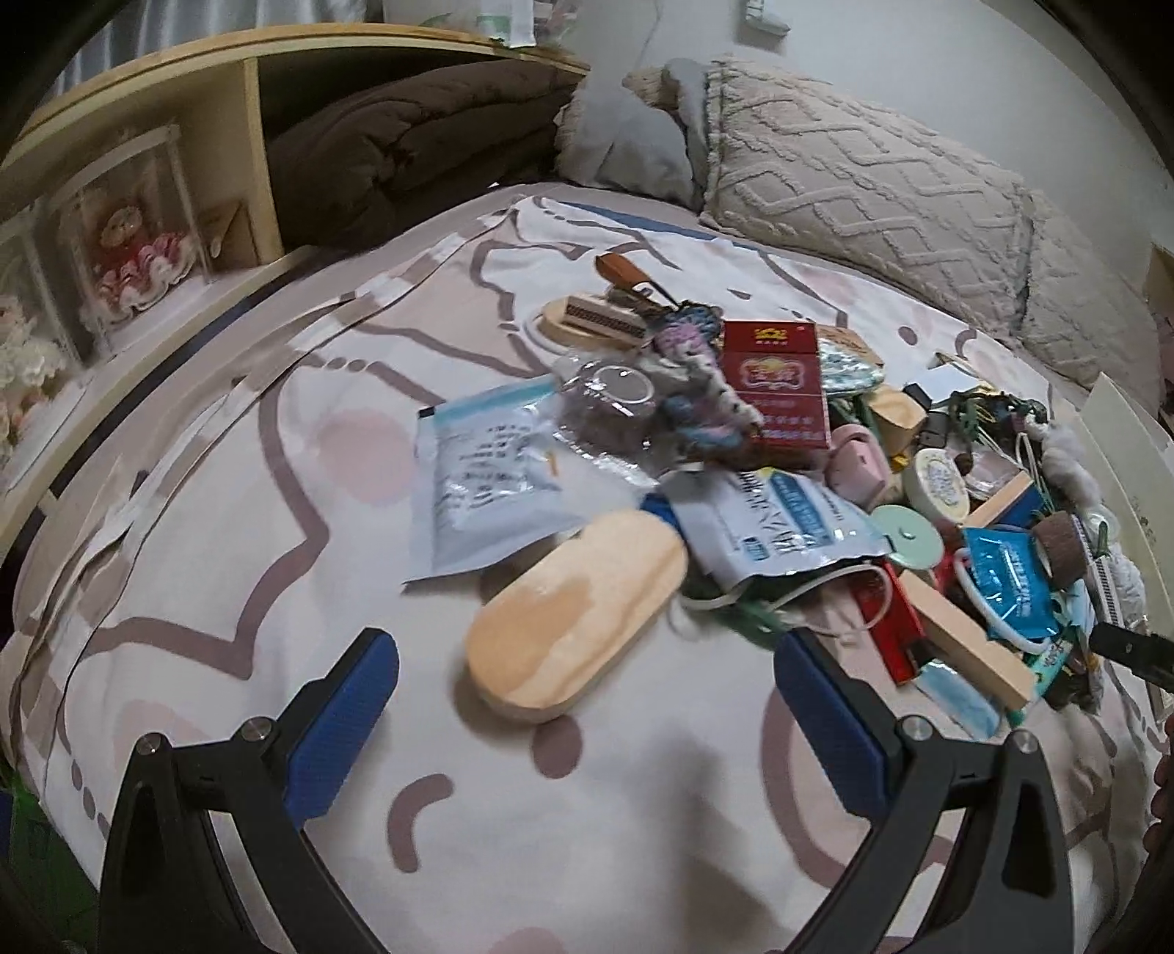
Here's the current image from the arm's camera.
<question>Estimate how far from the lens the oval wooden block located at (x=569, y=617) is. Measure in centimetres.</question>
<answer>Looks like 13.0cm.</answer>
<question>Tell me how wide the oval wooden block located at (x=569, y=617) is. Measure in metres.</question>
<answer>Approximately 0.038m.</answer>
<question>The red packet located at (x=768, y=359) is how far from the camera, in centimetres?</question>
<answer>It's about 21.4cm away.</answer>
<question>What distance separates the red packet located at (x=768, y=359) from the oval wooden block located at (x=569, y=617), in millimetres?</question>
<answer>My estimate is 171mm.</answer>
